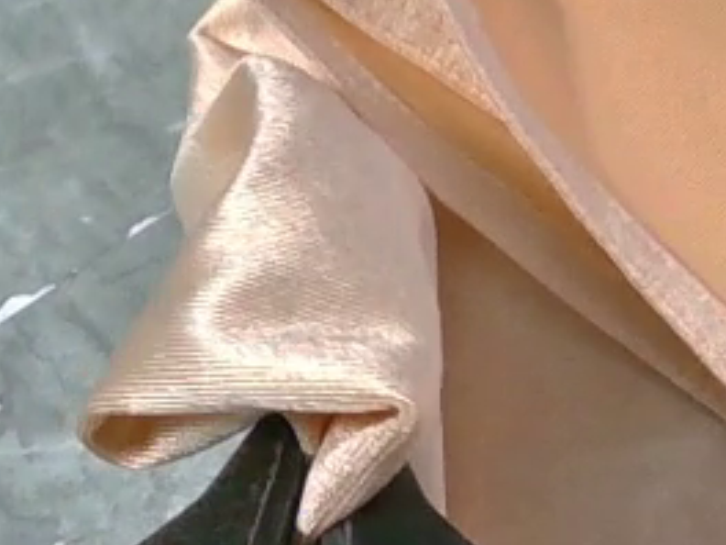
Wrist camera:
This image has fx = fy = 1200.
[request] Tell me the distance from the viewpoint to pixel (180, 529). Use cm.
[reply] 10.3 cm
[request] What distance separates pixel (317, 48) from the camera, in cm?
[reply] 17.0 cm
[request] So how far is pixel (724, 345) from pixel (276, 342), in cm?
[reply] 5.6 cm
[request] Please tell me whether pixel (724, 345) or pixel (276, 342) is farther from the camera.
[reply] Pixel (724, 345)
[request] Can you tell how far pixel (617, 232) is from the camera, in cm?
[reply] 14.9 cm
